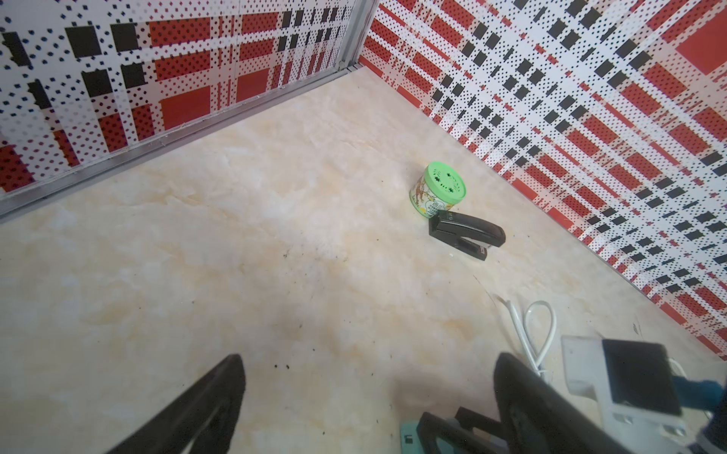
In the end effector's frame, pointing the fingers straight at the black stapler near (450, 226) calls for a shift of 11.7cm to the right and 7.3cm down.
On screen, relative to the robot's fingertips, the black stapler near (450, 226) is higher.
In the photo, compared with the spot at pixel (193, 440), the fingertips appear higher.
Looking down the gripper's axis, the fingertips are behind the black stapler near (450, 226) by 25.4cm.
